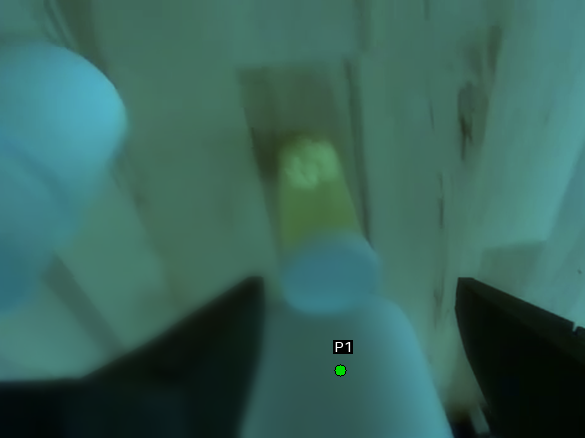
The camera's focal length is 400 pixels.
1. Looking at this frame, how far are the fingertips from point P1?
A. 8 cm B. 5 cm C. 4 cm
A.
